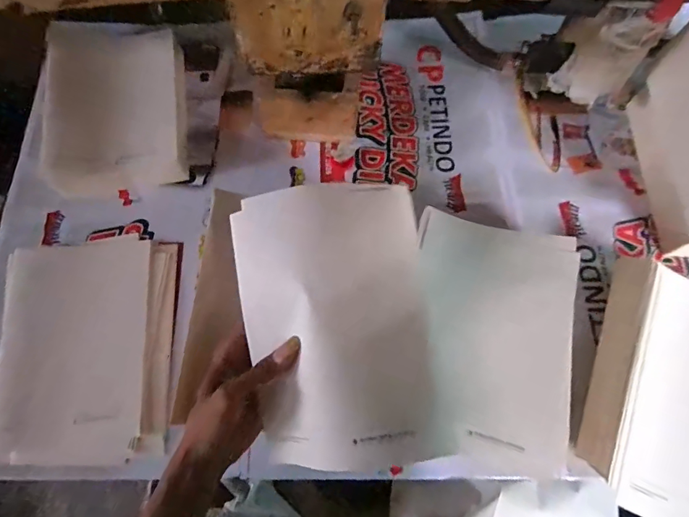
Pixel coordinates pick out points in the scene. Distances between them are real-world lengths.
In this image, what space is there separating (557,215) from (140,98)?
0.528 metres

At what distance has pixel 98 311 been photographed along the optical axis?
482 mm

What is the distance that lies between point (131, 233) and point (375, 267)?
0.338 meters

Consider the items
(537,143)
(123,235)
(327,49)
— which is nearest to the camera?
(327,49)

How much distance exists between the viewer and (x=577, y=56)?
1.683ft

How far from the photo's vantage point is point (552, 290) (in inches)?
16.87

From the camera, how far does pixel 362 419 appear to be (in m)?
0.321

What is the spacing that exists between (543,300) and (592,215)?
17.9cm

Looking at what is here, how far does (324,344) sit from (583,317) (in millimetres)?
327

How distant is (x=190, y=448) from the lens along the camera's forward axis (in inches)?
13.20

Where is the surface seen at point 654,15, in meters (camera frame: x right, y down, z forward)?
(0.290, -0.228, 0.413)

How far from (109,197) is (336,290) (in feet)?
1.208

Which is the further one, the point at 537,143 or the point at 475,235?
the point at 537,143

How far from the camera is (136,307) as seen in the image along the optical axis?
48.6 centimetres

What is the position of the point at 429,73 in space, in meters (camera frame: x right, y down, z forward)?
(0.120, -0.262, 0.609)

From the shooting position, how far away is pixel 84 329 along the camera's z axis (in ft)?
1.562

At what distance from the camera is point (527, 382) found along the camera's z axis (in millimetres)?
402

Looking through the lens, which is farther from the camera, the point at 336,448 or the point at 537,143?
the point at 537,143

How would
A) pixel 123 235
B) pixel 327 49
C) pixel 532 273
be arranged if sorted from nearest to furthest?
pixel 327 49, pixel 532 273, pixel 123 235

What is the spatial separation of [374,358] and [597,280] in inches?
12.74

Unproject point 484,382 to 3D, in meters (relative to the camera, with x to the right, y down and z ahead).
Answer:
(0.132, 0.118, 0.409)

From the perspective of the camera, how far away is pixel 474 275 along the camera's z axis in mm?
442

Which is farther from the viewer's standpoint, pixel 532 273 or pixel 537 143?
pixel 537 143
